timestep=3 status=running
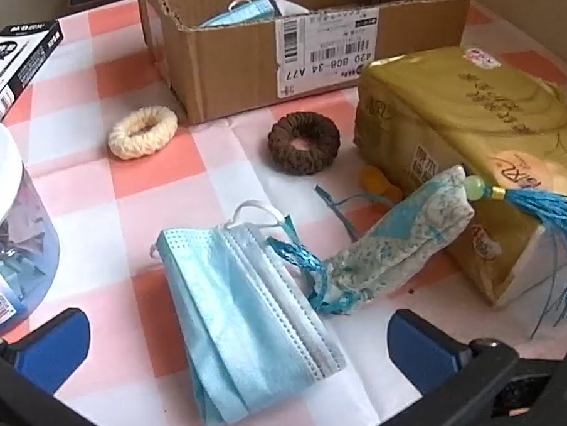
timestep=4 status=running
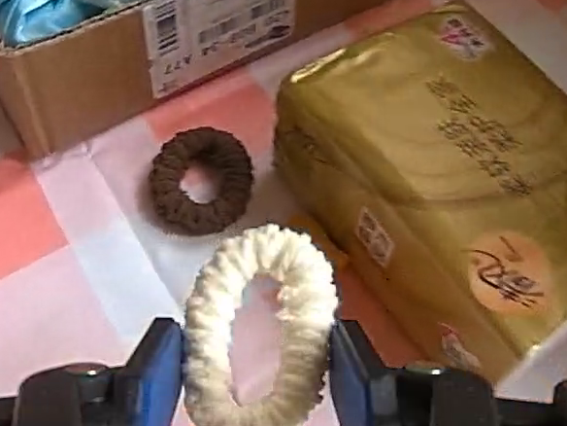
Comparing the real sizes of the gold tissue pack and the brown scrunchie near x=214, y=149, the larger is the gold tissue pack.
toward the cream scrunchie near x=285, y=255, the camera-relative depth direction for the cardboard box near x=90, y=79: closer
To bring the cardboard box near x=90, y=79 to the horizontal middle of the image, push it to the right.
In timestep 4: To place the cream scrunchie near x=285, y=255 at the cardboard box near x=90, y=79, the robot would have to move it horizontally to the left in the image.
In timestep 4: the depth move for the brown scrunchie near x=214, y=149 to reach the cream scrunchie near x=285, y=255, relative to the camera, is closer
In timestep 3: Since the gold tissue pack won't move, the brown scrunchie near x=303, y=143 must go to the right in the image to meet it.
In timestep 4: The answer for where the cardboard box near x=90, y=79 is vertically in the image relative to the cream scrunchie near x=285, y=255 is up.
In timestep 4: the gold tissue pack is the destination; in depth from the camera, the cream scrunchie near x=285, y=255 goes farther
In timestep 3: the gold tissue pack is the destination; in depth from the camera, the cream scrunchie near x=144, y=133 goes closer
